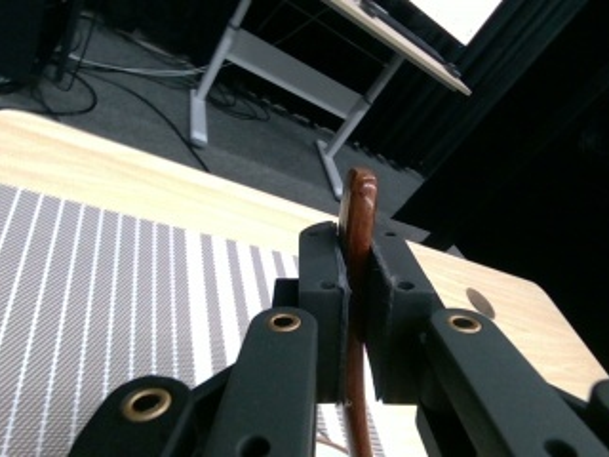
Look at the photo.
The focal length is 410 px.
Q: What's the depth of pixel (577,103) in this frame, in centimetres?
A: 146.4 cm
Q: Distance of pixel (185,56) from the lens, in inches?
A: 85.6 in
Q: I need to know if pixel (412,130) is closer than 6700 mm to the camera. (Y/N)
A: Y
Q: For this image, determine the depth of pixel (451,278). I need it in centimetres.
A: 54.7 cm
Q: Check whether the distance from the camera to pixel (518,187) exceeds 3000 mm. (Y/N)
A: N
